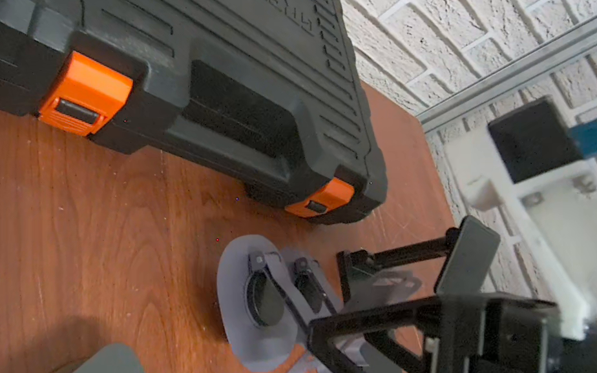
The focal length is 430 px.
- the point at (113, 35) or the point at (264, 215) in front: the point at (113, 35)
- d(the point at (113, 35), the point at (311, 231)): 0.276 m
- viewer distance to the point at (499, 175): 0.231 m
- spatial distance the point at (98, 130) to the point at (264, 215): 0.176 m
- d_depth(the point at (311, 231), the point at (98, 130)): 0.189 m
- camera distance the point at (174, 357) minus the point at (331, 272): -0.175 m
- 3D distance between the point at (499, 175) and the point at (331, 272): 0.236 m
